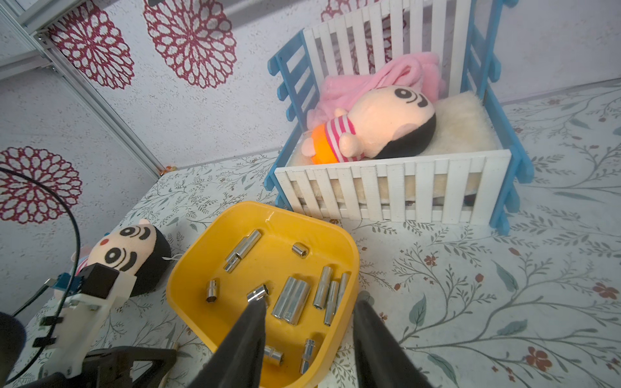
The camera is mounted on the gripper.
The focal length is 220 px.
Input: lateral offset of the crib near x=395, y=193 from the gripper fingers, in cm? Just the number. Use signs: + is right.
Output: 11.2
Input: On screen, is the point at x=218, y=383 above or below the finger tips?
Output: below
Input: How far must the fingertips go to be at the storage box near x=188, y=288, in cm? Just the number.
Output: 29.6
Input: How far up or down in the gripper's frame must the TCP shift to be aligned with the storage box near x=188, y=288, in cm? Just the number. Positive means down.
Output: 17.5
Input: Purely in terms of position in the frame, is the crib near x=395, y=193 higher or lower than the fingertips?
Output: higher
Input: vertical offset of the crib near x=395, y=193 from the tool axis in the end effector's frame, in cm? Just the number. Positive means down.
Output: 4.1
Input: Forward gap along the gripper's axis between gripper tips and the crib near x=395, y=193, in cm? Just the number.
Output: 18.8
